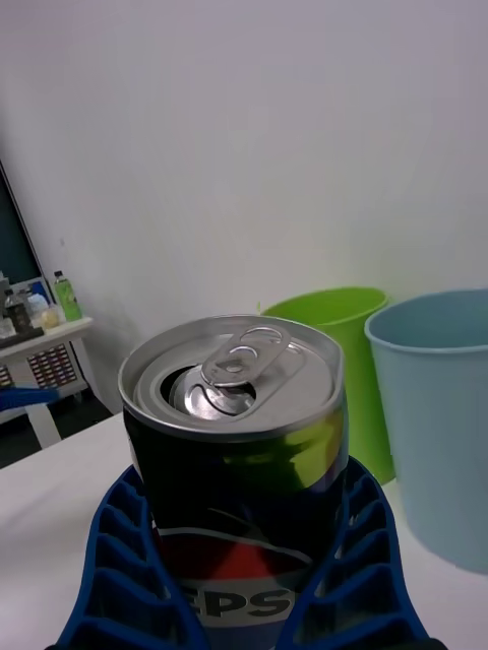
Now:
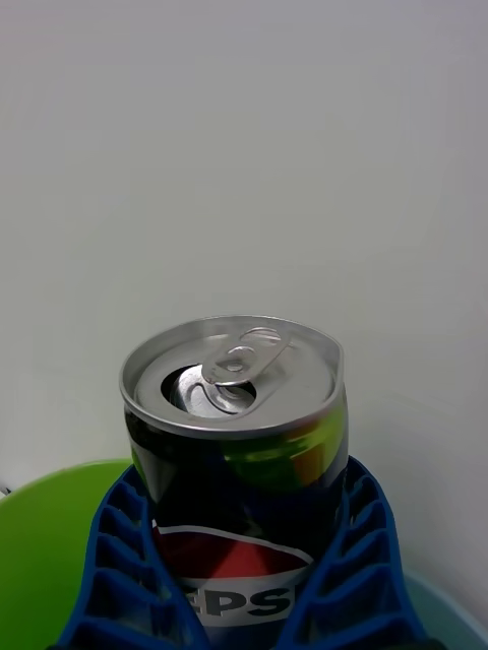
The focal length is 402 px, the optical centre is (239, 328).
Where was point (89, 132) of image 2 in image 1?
[330, 95]
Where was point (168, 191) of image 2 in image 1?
[376, 116]
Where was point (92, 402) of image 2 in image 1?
[314, 267]
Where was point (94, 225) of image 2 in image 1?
[328, 148]
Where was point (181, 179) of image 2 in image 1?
[384, 108]
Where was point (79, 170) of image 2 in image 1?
[322, 118]
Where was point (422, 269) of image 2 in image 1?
out of view
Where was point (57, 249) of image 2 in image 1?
[301, 169]
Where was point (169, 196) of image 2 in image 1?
[376, 119]
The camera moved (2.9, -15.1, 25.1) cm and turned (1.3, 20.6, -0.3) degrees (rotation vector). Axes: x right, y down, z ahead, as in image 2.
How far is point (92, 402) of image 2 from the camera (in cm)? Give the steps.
In image 1: (314, 267)
Lens distortion: small
Corrected for the turn = (314, 267) rotated by (-1.3, -20.6, 0.3) degrees = (168, 277)
Parallax in y = 277 - 402 = -125 px
Pixels from centre = 277 - 328 = -51 px
Depth = (focal length * move down - pixels from centre * move ahead) / parallax = (402 * (-15.1) - (-51) * 25.1) / (-125) = (-6070.2 - (-1280.1)) / (-125) = -4790.1 / (-125) = 38.3 cm
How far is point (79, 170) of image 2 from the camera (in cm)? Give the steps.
In image 1: (322, 118)
Lens distortion: small
Corrected for the turn = (322, 118) rotated by (-1.3, -20.6, 0.3) degrees = (177, 131)
Parallax in x = 177 - 79 = 98 px
Pixels from centre = 177 - 239 = -62 px
Depth = (focal length * move right - pixels from centre * move ahead) / parallax = (402 * 2.9 - (-62) * 25.1) / 98 = (1165.8 - (-1556.2)) / 98 = 2722 / 98 = 27.8 cm
